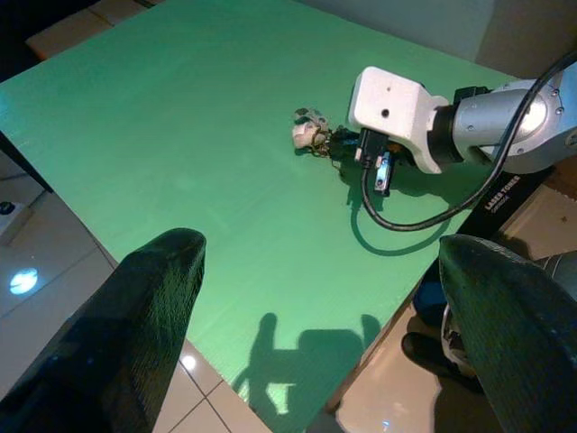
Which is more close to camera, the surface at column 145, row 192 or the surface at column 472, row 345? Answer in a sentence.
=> The surface at column 472, row 345 sits closer.
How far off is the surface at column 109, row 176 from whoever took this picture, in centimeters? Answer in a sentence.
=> I'd estimate 40cm.
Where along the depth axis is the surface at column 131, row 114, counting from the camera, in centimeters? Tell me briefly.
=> Approximately 46cm.
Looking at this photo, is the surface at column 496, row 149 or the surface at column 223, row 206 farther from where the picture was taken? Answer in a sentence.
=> It's the surface at column 223, row 206.
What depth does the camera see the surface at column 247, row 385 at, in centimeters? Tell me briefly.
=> Roughly 27cm.
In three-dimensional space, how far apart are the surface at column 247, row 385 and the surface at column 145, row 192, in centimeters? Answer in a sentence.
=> They're about 23cm apart.
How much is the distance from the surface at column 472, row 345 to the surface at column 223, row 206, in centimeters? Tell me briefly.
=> Roughly 31cm in a straight line.
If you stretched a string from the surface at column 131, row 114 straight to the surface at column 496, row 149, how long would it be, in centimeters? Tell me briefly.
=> Around 41cm, point to point.
